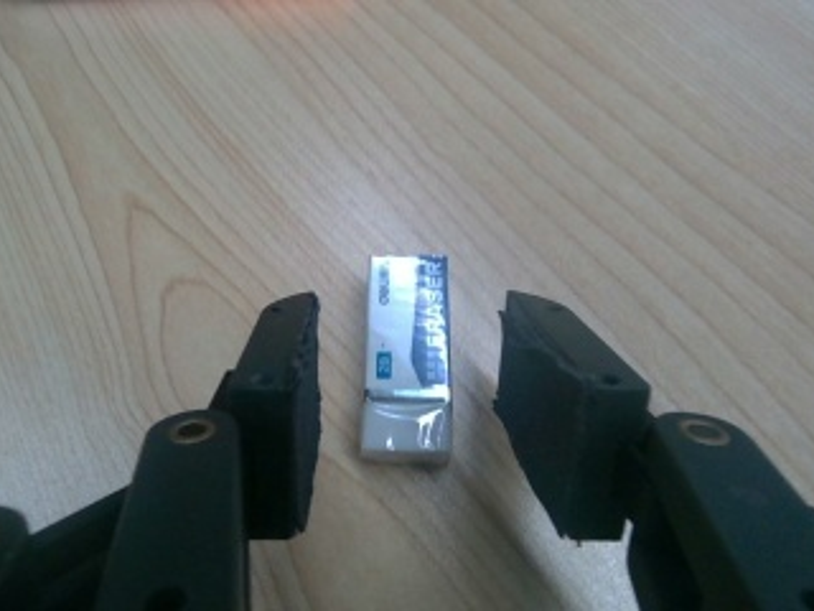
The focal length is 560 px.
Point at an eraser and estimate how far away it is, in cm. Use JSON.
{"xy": [405, 423], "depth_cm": 10.6}
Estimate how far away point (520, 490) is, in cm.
11.0
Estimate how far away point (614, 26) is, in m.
0.17
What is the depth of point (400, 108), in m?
0.16
